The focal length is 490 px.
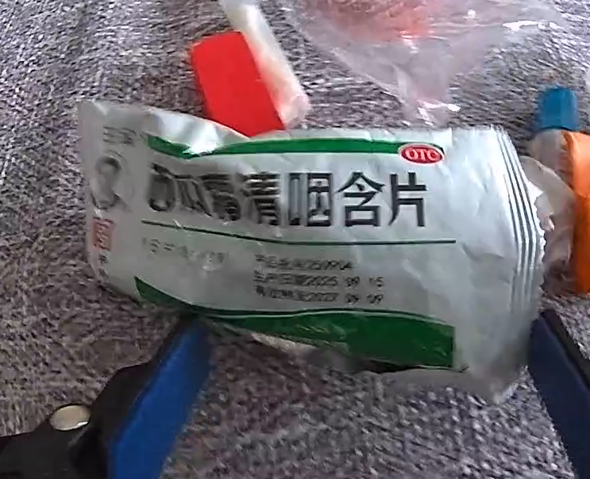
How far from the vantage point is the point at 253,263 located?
0.108 metres

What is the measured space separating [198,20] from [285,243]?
12.7cm

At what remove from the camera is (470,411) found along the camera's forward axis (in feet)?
0.392

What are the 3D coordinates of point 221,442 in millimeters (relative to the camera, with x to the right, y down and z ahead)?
(-20, 52, 119)

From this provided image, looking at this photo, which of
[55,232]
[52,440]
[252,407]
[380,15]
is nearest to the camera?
[52,440]

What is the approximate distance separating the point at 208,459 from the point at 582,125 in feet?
0.561

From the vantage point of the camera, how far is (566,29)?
0.606 feet

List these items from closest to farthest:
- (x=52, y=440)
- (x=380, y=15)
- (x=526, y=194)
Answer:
(x=52, y=440) → (x=526, y=194) → (x=380, y=15)

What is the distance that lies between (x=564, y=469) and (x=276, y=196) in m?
0.107

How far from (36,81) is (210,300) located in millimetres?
131

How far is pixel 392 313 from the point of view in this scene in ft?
0.329

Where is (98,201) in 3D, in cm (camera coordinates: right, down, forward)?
(-5.2, -0.9, 12.2)

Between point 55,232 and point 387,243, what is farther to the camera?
point 55,232

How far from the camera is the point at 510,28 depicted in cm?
18.3

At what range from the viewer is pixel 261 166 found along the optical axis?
10.5cm

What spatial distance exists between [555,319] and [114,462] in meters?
0.092

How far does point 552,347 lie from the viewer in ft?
0.292

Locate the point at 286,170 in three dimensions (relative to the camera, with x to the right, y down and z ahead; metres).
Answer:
(-0.002, -0.015, 0.104)

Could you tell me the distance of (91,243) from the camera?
126 mm

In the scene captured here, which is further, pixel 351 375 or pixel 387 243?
pixel 351 375

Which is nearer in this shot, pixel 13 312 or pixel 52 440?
pixel 52 440

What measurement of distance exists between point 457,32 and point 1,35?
211 mm

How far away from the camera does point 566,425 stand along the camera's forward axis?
0.080 meters
